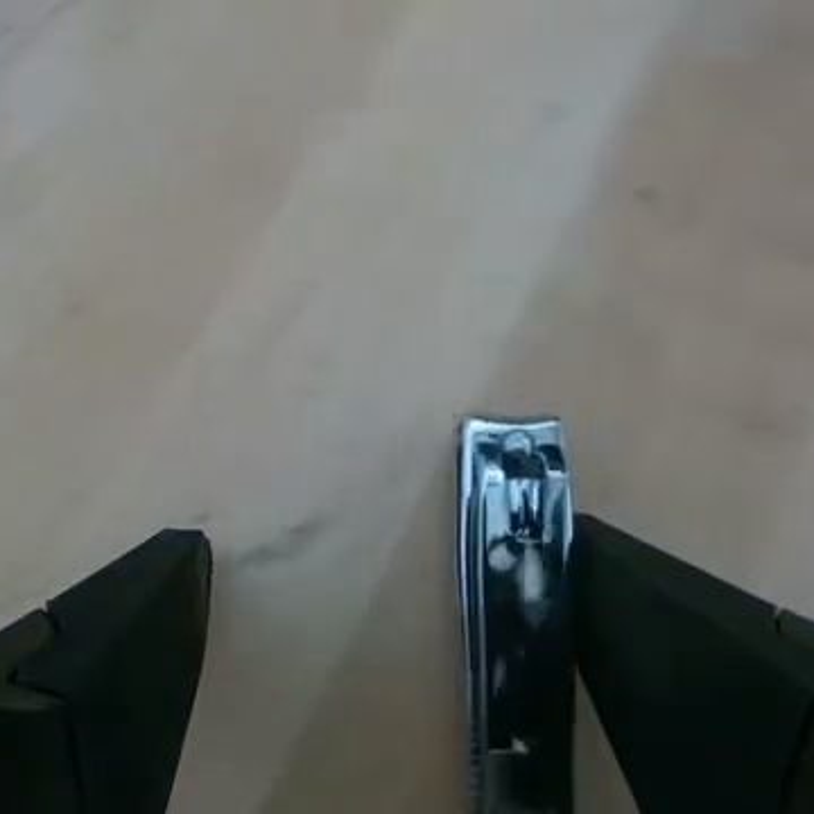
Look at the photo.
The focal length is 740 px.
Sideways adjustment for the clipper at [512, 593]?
1.7 cm to the right, more or less.
